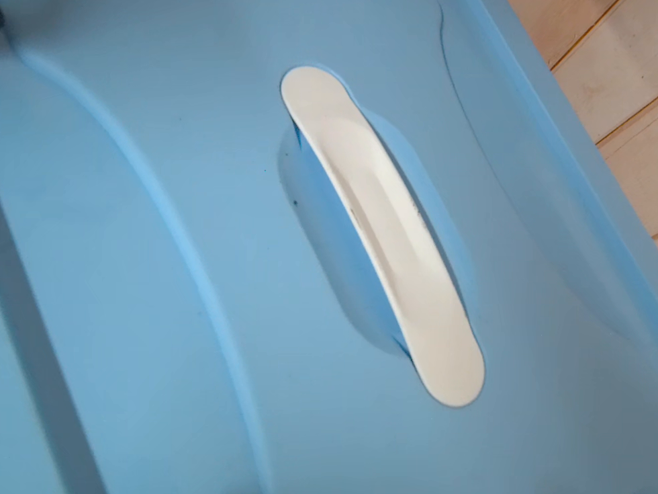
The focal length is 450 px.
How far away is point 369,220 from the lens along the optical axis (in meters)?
0.14

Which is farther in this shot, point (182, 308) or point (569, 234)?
point (569, 234)

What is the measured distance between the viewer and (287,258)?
12.7cm

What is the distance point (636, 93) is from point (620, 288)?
0.19 m

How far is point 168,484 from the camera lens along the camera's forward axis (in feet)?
0.32

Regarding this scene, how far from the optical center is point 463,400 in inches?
5.13

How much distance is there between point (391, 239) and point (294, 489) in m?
0.07

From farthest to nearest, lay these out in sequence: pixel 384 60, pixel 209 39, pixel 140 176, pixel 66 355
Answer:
pixel 384 60, pixel 209 39, pixel 140 176, pixel 66 355

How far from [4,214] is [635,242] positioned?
0.23 metres

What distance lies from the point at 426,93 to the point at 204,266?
0.362 feet

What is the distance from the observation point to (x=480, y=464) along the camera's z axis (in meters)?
0.13

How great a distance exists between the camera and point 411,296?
13.6 cm

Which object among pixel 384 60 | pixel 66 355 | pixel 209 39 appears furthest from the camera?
pixel 384 60

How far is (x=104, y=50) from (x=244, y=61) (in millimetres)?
40

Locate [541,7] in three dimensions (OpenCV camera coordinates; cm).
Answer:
(16.0, -16.6, 34.5)

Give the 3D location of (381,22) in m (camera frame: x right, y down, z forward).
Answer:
(0.021, -0.082, 0.185)

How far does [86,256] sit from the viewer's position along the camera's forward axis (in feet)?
0.36

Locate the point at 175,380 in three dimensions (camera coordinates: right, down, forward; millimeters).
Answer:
(-36, 30, 105)

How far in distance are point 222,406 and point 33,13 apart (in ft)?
0.36

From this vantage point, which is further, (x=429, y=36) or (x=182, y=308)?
(x=429, y=36)

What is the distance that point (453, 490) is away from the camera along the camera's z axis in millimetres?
123

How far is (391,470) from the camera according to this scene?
11.5 centimetres

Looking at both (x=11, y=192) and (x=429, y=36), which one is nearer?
(x=11, y=192)
